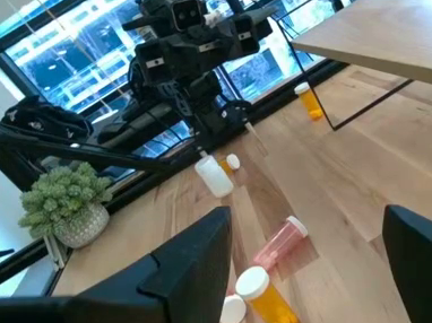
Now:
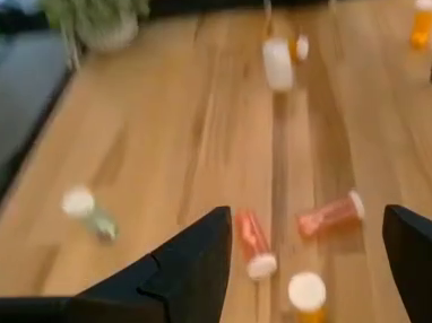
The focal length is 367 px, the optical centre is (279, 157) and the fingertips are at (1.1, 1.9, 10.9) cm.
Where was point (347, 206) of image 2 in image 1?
[288, 228]
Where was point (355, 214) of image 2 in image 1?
[298, 231]
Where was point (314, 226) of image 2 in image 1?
[270, 259]
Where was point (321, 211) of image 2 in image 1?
[269, 243]
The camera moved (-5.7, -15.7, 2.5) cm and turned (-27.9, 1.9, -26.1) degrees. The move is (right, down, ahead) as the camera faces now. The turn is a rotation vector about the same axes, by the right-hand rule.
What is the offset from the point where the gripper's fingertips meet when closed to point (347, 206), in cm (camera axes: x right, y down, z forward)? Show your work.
Same point in image 1: (288, 228)
Lens distortion: small
With the camera's turn undone = (288, 228) rotated by (27.9, -1.9, 26.1) degrees = (285, 45)
Parallax in y = 45 - 206 = -161 px
Pixels from centre = 45 - 157 = -112 px
Depth = (focal length × move down - pixels from centre × move ahead) / parallax = (367 × (-15.7) - (-112) × 2.5) / (-161) = (-5761.9 - (-280)) / (-161) = -5481.9 / (-161) = 34.0 cm
Right of the camera = (x - centre x) × depth / focal length = (347 - 279) × 34.0 / 367 = 6.3 cm
Down from the camera = (y - centre y) × depth / focal length = (206 - 157) × 34.0 / 367 = 4.5 cm
Offset = (right, down, depth) - fingertips = (6.3, 4.5, 34.0) - (1.1, 1.9, 10.9) = (5.2, 2.6, 23.1) cm
Is that point where the fingertips would close? no
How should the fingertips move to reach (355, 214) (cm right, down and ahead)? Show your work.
Same point in image 1: (298, 231)
Lens distortion: small
With the camera's turn undone = (298, 231) rotated by (27.9, -1.9, 26.1) degrees = (292, 53)
Parallax in y = 53 - 214 = -161 px
Pixels from centre = 53 - 157 = -104 px
Depth = (focal length × move down - pixels from centre × move ahead) / parallax = (367 × (-15.7) - (-104) × 2.5) / (-161) = (-5761.9 - (-260)) / (-161) = -5501.9 / (-161) = 34.2 cm
Right of the camera = (x - centre x) × depth / focal length = (355 - 279) × 34.2 / 367 = 7.1 cm
Down from the camera = (y - centre y) × depth / focal length = (214 - 157) × 34.2 / 367 = 5.3 cm
Offset = (right, down, depth) - fingertips = (7.1, 5.3, 34.2) - (1.1, 1.9, 10.9) = (6.0, 3.4, 23.3) cm
Is that point where the fingertips would close? no
